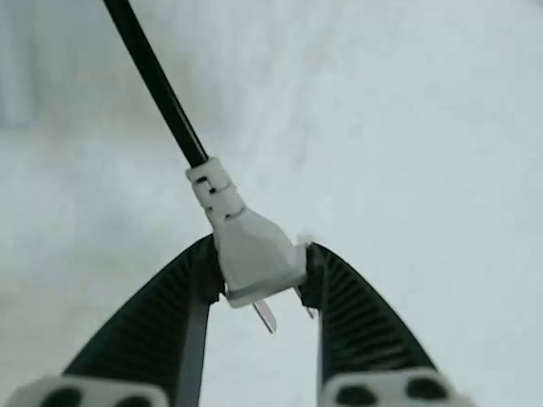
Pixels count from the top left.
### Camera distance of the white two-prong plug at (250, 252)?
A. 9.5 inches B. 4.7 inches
B

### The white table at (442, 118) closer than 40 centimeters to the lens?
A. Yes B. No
A

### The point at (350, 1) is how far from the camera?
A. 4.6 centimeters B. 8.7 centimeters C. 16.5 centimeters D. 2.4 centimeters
C

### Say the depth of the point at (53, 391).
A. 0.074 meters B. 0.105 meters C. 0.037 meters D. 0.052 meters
A

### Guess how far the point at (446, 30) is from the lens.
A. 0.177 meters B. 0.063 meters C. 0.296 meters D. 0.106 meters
A

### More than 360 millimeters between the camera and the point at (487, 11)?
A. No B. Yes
A

